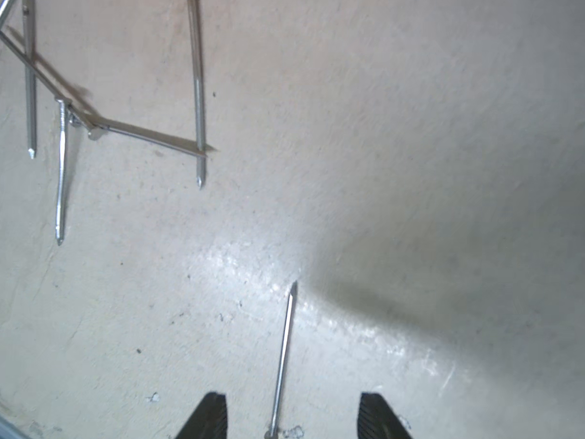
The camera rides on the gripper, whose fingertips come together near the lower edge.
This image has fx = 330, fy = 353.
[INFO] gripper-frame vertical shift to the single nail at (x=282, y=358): 3 cm down
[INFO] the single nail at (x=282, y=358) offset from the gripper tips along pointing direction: 5 cm
